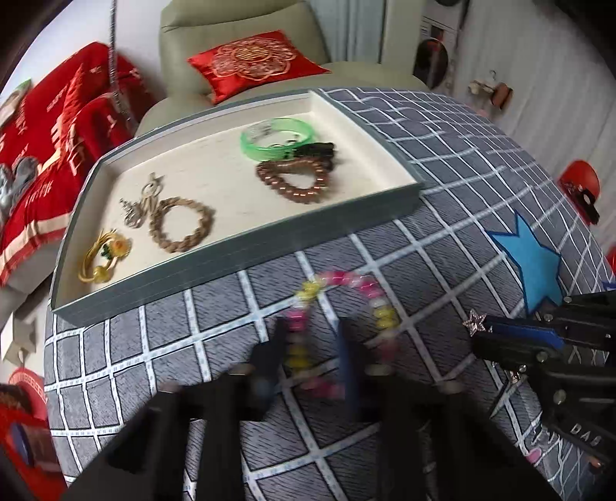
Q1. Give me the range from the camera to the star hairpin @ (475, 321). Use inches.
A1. 4.9in

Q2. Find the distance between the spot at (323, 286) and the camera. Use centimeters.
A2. 14.3cm

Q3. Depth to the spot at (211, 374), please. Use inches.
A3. 4.5in

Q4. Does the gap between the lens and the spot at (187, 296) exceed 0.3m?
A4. No

